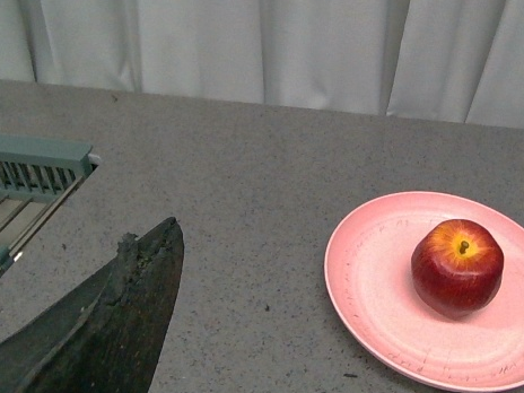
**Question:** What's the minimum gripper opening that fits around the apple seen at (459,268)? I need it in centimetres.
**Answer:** About 8.2 cm across.

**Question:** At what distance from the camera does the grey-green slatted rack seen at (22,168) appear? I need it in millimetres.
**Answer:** 621 mm.

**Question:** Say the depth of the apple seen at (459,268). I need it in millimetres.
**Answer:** About 374 mm from the camera.

